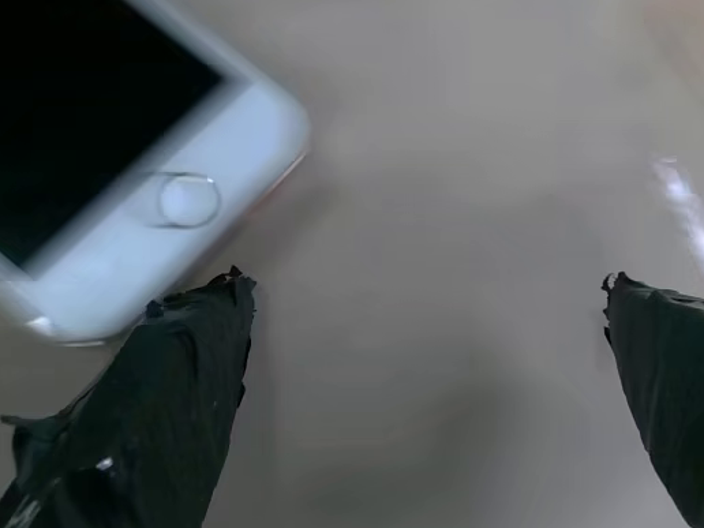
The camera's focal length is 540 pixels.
[request] Estimate the camera's range to the surface at (700, 474). Answer in cm. Digits only.
[reply] 6.8
[request] How far back from the lens is the surface at (57, 351), in cm? Digits only.
[reply] 9.2
[request] How far into the scene is the surface at (414, 448), counting from the camera, in cm? Digits only.
[reply] 8.9
[request] Compare the depth of the surface at (113, 161) and the surface at (676, 351). Which is farther?
[reply] surface at (113, 161)
[request] What distance is the surface at (137, 291) from the camera at, in cm? Digits only.
[reply] 9.2
[request] How far into the scene is the surface at (274, 291), counting from the camera, in cm? Digits only.
[reply] 10.2
